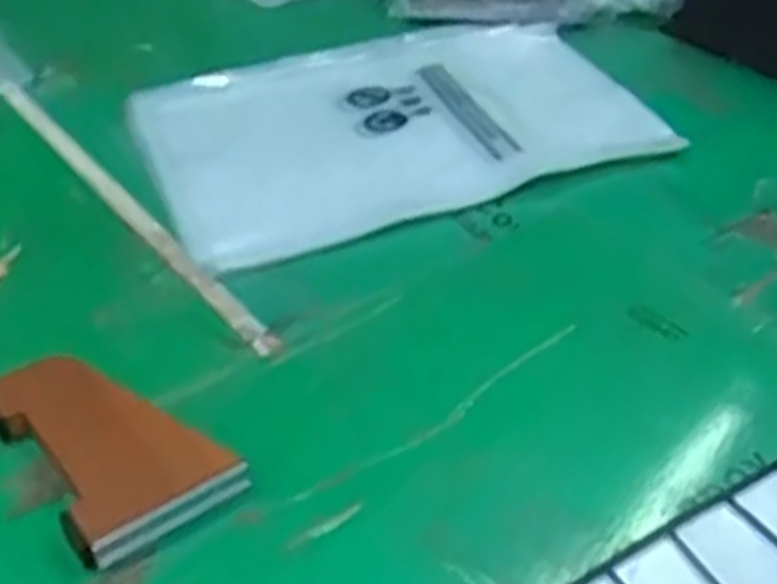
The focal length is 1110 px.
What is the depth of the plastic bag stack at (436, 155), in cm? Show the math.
Edge pixels: (162, 197), (622, 85)
Physical span ≈ 37.3 cm
Span in pixels = √((622 - 162)² + (197 - 85)²) = 473 px
Distance = focal length · physical span / span in pixels = 1110 · 37.3 / 473 = 87.5 cm
